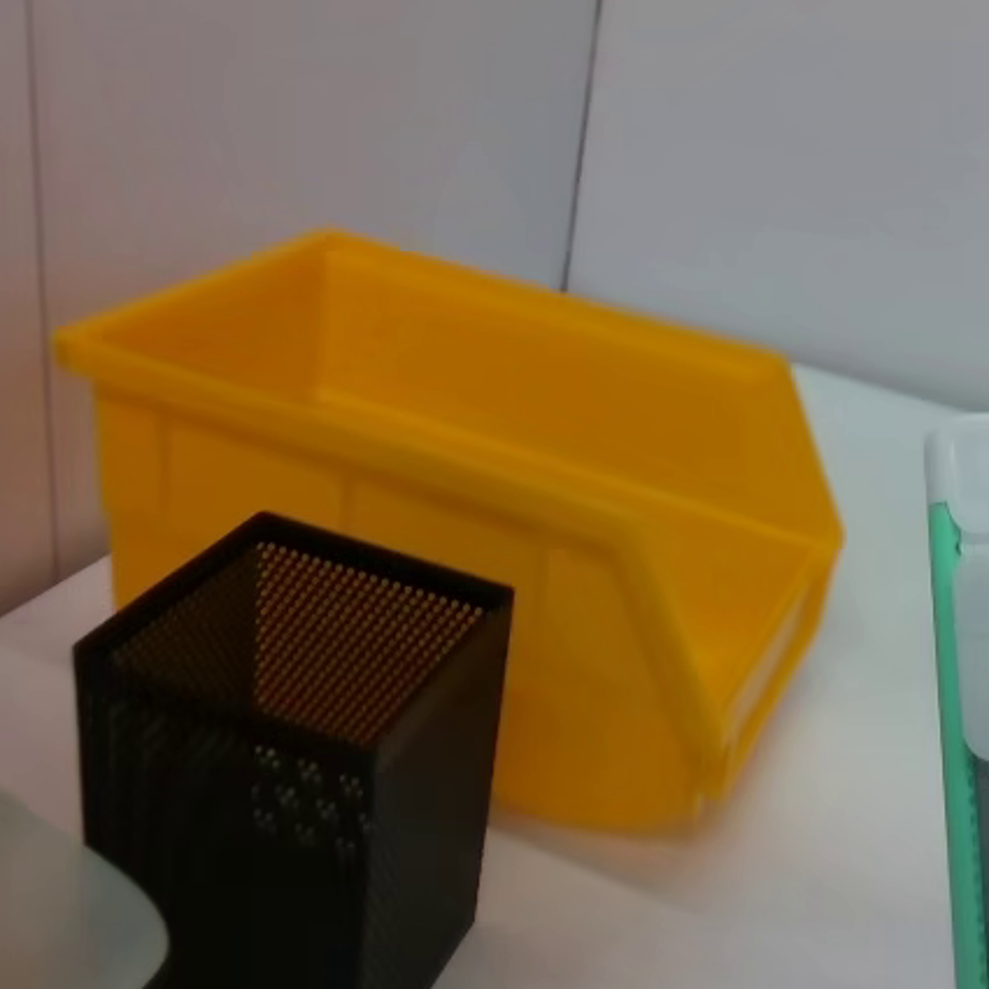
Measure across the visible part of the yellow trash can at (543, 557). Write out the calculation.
Physical size ≈ 24.1 cm
Edge pixels: (96, 433), (815, 633)
Apparent size = √((815 - 96)² + (633 - 433)²) = 746 px
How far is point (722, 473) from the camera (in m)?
0.500
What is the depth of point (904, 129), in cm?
76.2
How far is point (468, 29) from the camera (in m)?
0.670
